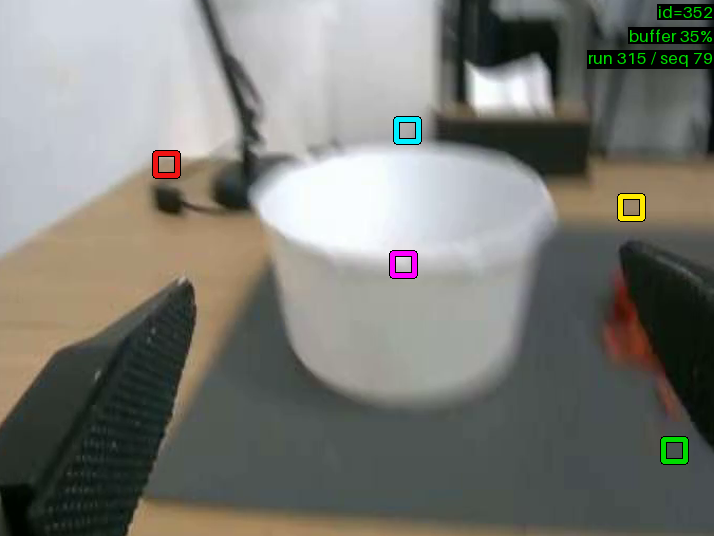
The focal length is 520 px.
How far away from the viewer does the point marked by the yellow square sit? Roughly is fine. 65 cm
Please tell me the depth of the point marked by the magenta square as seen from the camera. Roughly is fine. 31 cm
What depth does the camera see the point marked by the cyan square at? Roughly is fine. 85 cm
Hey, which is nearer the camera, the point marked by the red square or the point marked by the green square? The point marked by the green square
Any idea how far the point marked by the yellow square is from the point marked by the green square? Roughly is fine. 39 cm
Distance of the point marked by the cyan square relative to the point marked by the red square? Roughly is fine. 42 cm
